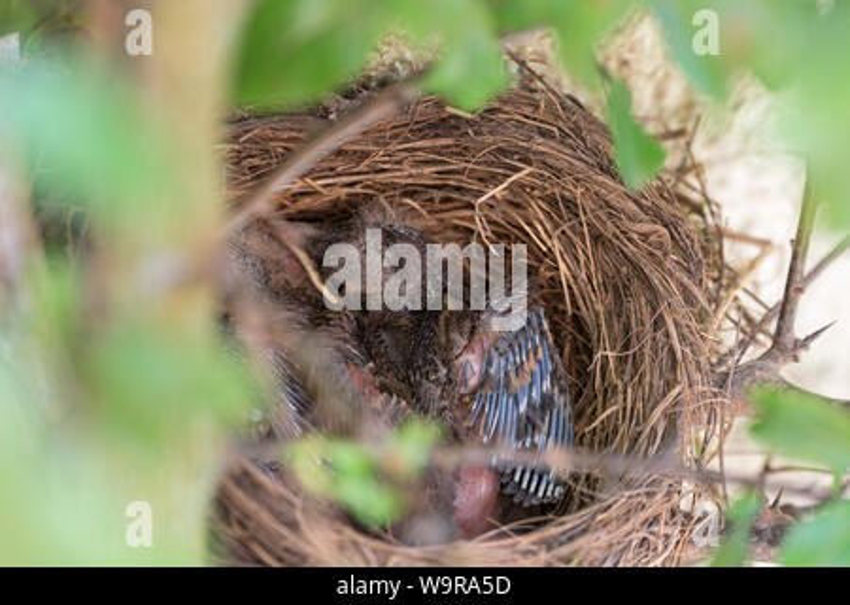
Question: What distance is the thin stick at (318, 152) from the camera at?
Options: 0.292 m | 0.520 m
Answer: 0.292 m

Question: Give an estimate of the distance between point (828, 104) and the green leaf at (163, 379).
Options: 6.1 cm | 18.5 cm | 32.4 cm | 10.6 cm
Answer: 10.6 cm

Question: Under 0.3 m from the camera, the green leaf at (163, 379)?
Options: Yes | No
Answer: Yes

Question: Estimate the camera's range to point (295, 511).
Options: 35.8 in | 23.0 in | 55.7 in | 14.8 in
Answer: 14.8 in

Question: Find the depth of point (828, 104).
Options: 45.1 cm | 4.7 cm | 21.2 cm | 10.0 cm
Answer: 21.2 cm

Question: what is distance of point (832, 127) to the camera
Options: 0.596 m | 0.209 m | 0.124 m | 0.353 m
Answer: 0.209 m

